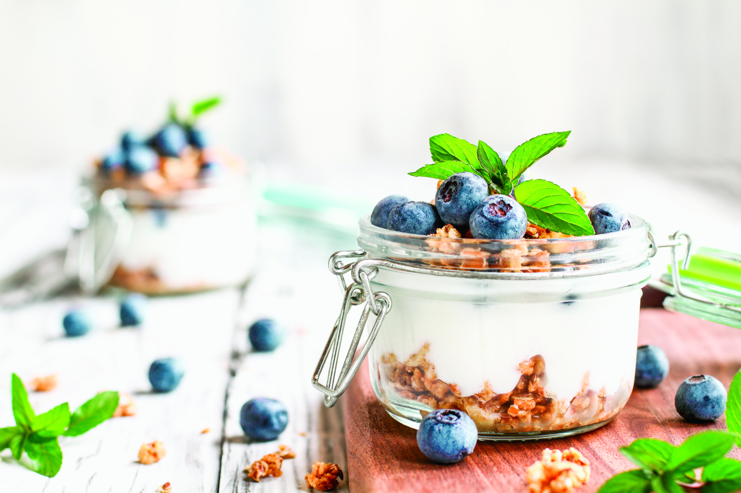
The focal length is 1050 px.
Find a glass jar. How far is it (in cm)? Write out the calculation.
Pixel: (498, 328)
Opposite edges: (338, 322), (637, 331)
Apparent size = sqrt((637 - 338)^2 + (331 - 322)^2) = 299 px
Real size ≈ 8.8 cm
Depth = focal length * real size / apparent size = 1050 * 8.8 / 299 = 30.9 cm
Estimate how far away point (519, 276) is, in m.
0.297
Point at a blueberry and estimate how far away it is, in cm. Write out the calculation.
Pixel: (499, 219)
Opposite edges: (469, 221), (527, 217)
Apparent size = sqrt((527 - 469)^2 + (221 - 217)^2) = 58 px
Real size ≈ 1.6 cm
Depth = focal length * real size / apparent size = 1050 * 1.6 / 58 = 29.0 cm
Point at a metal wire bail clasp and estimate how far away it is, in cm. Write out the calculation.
Pixel: (338, 330)
Opposite edges: (332, 406), (363, 251)
Apparent size = sqrt((363 - 332)^2 + (406 - 251)^2) = 158 px
Real size ≈ 4.9 cm
Depth = focal length * real size / apparent size = 1050 * 4.9 / 158 = 32.6 cm
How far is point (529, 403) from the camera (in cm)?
30.8
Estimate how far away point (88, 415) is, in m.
0.327
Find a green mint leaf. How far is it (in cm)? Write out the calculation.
Pixel: (553, 208)
Opposite edges: (517, 185), (593, 233)
Apparent size = sqrt((593 - 517)^2 + (233 - 185)^2) = 90 px
Real size ≈ 2.6 cm
Depth = focal length * real size / apparent size = 1050 * 2.6 / 90 = 30.3 cm
